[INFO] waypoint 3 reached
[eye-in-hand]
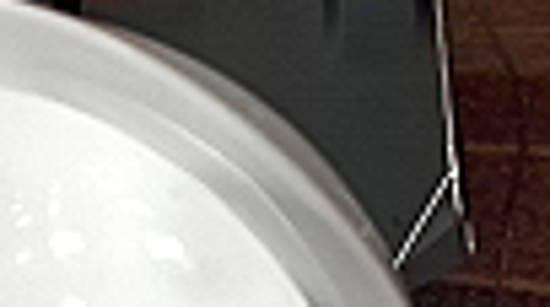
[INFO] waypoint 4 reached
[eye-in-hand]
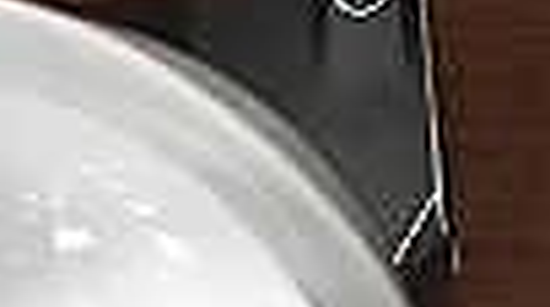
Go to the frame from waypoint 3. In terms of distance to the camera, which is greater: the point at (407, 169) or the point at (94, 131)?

My answer is the point at (407, 169).

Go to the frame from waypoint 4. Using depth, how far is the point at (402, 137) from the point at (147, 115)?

I'd say 329 mm.

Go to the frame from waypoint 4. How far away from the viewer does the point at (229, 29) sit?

483 mm.

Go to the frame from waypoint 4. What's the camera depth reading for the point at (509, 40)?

Close to 503 mm.

